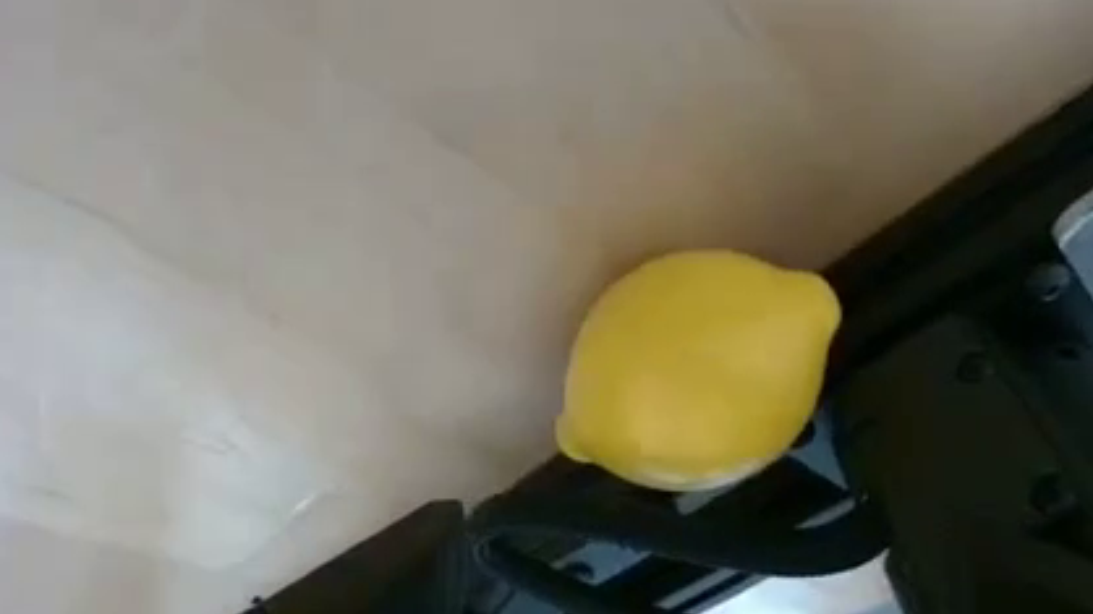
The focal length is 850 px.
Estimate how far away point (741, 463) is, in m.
0.16
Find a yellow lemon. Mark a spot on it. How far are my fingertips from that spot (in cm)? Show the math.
Where the fingertips would meet: pixel (686, 532), depth: about 10.9 cm
Yellow lemon: pixel (699, 348), depth: about 15.7 cm
Ahead = object depth - fingertip depth = 15.7 - 10.9 = 4.8 cm
Right of the fingertips: about 0.7 cm
Down from the fingertips: about -2.6 cm
Straight-line distance = sqrt(ahead^2 + right^2 + down^2) = sqrt(4.8^2 + 0.7^2 + (-2.6)^2) = 5.5 cm
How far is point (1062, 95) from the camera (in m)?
0.17
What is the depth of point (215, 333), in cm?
17.3
